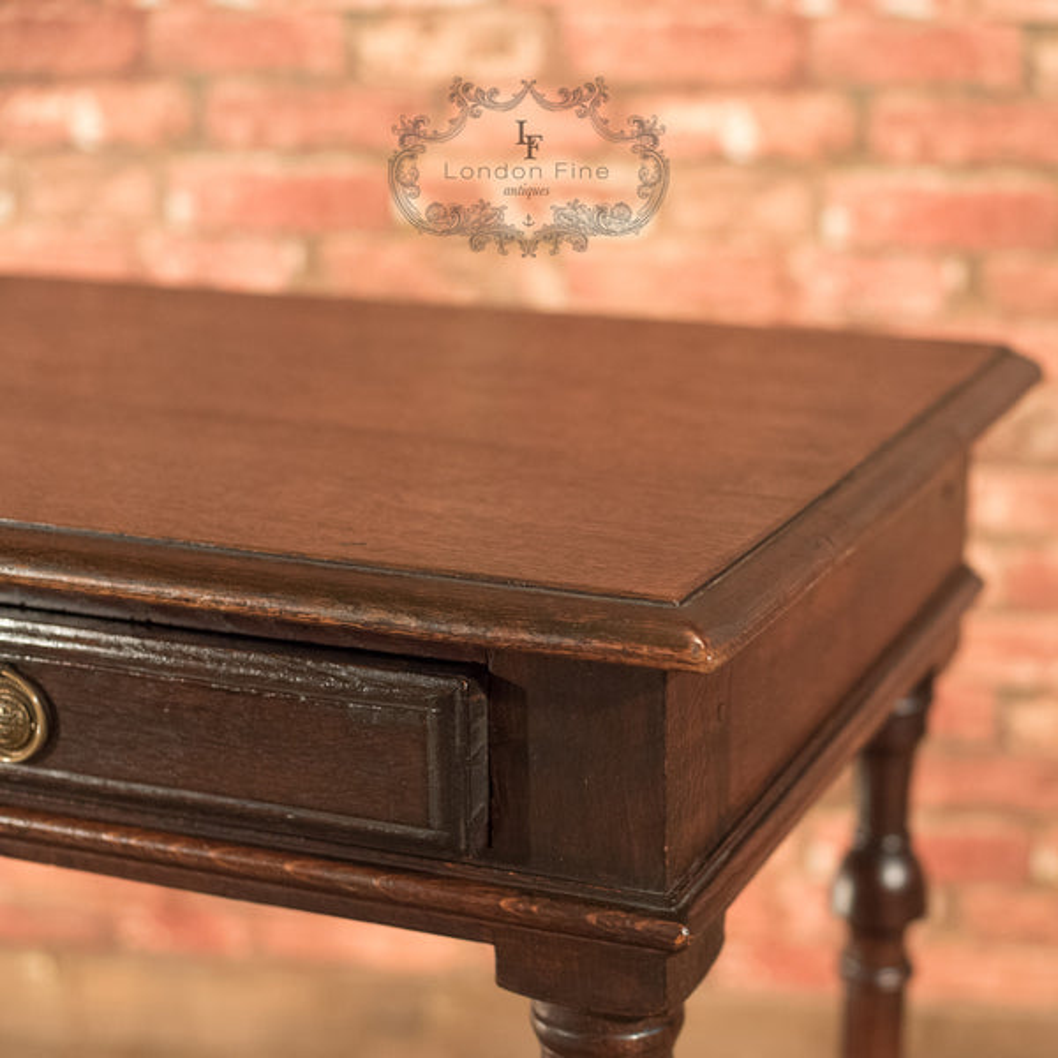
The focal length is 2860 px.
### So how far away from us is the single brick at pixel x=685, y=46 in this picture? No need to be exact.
approximately 2.6 metres

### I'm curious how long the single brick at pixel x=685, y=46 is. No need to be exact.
approximately 0.2 metres

